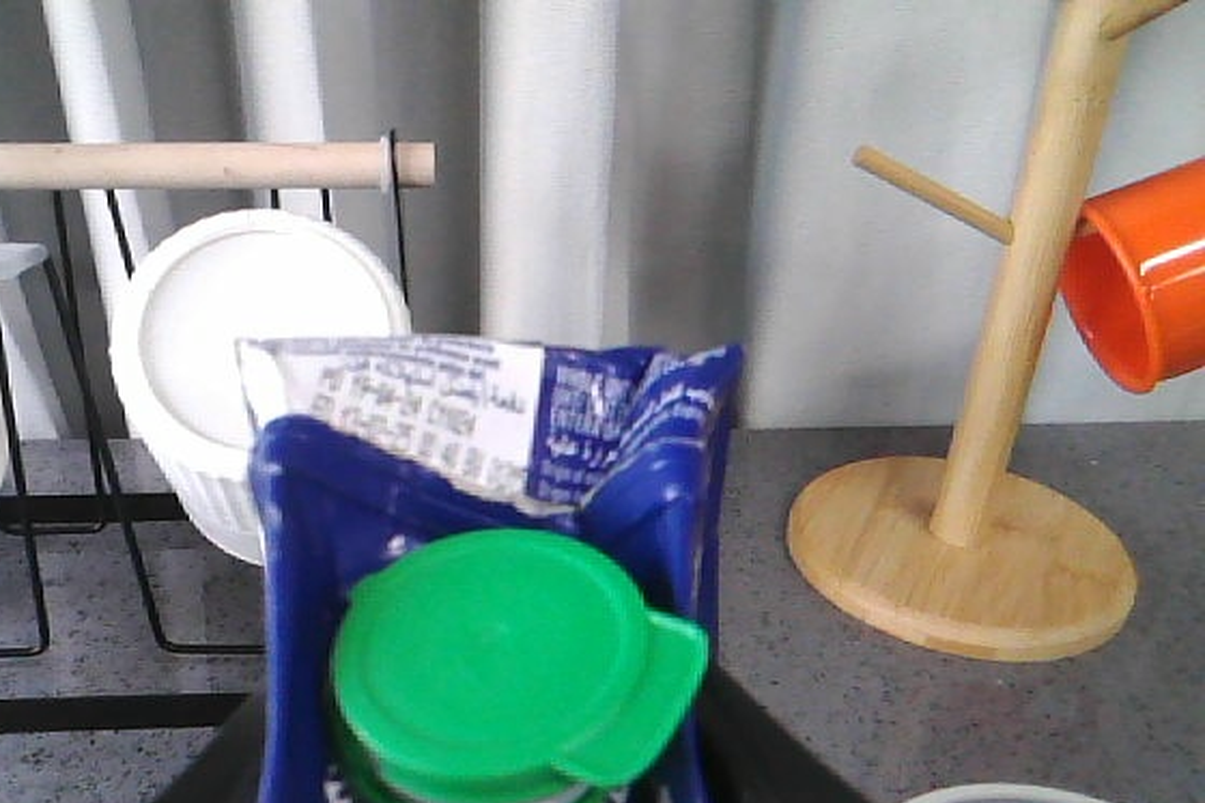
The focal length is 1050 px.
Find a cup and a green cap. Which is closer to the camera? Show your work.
Cup: at (1135, 257), depth ≈ 36.4 cm
Green cap: at (508, 672), depth ≈ 9.0 cm
Compare the depths: 9.0 < 36.4
Closer: green cap
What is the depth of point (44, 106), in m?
0.46
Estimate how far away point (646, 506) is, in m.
0.10
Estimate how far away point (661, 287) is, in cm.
49.8
